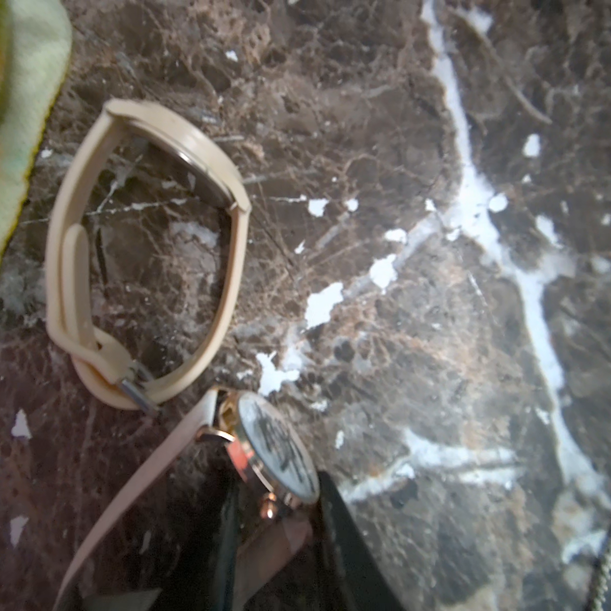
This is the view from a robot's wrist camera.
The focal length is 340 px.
In which direction and by how much should the end effector translate sideways to align with the beige rubber-strapped watch at pixel (100, 357) (millimetres)? left by 42 millimetres
Up or down, going by the wrist camera, to point the end effector at the beige rubber-strapped watch at pixel (100, 357)? up
How much more forward travel do the fingers need to be level with the beige rubber-strapped watch at pixel (100, 357) (millimetres)? 6 millimetres
